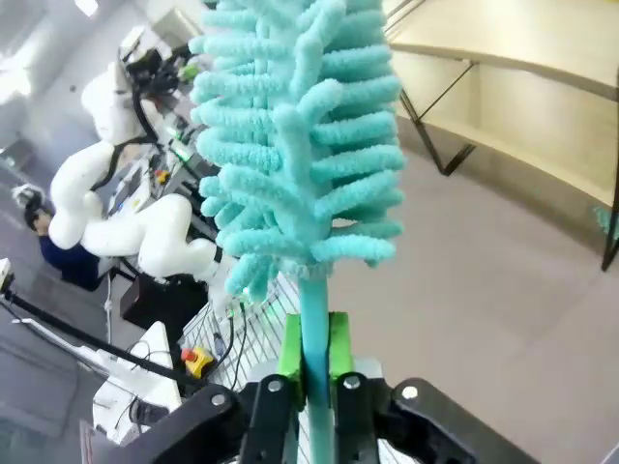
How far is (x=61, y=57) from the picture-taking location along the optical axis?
11.777 ft

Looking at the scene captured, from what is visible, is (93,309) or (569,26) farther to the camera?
(93,309)

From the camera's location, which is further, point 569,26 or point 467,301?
point 467,301

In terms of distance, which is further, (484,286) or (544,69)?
(484,286)

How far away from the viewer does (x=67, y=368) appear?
2913 millimetres

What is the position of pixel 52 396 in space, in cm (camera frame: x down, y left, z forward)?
(157.9, 256.1, 256.1)

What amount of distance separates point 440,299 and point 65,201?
0.97 metres

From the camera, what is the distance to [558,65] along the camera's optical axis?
255mm

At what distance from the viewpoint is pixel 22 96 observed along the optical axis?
343.7cm

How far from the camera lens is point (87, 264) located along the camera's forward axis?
243.6cm

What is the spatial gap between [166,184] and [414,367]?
2.06m

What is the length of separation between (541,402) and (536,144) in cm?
37.9

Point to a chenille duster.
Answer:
(290, 145)

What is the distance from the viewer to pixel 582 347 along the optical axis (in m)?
0.39

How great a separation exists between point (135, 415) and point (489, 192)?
1061 millimetres

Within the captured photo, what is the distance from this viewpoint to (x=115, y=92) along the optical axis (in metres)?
0.62

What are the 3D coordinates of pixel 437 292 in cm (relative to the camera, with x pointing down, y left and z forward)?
(9.6, -22.9, 59.4)

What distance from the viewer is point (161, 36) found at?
465.0 cm
